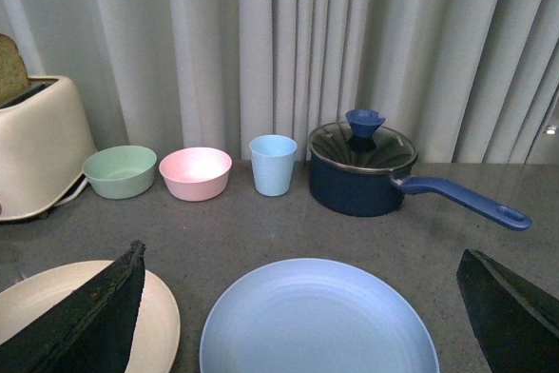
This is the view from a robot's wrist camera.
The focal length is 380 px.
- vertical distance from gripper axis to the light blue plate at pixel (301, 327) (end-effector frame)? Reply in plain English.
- Offset is 0.268 m down.
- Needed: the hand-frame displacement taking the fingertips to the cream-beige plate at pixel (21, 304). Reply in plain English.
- The cream-beige plate at pixel (21, 304) is 0.271 m left, 0.250 m down and 0.201 m forward.
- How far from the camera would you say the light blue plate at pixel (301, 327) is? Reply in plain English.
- Somewhere near 0.397 m.
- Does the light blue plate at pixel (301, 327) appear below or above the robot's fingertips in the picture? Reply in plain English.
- In the picture, the light blue plate at pixel (301, 327) is below the robot's fingertips.
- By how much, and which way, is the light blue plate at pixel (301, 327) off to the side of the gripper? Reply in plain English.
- Roughly 0.028 m right.
